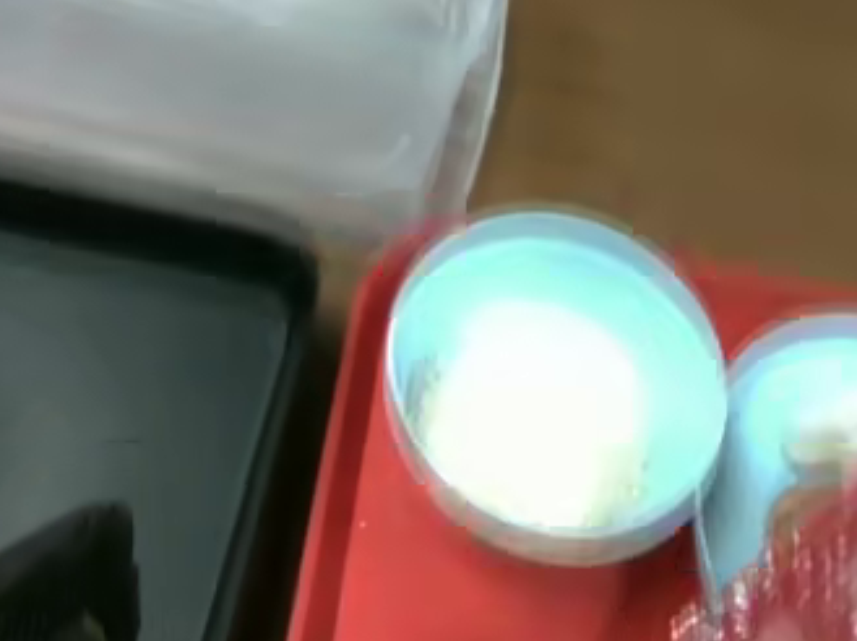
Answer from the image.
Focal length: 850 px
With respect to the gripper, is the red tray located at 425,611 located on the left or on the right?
I'd say left.
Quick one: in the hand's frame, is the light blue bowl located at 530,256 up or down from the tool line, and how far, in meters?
The gripper should go 0.073 meters down.
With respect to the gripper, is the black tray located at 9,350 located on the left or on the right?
I'd say left.
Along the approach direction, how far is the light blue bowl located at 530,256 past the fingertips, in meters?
0.217 meters in the pointing direction.
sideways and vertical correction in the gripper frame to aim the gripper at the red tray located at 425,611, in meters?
The alignment correction needed for the red tray located at 425,611 in the gripper frame is 0.040 meters left and 0.155 meters down.
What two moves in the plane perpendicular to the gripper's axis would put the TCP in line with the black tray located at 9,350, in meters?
It's 0.182 meters left and 0.083 meters down in the gripper's frame.
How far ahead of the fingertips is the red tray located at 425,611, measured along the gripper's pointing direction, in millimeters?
Around 124 millimeters to go.
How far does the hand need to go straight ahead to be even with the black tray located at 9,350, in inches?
6.6 inches or so.
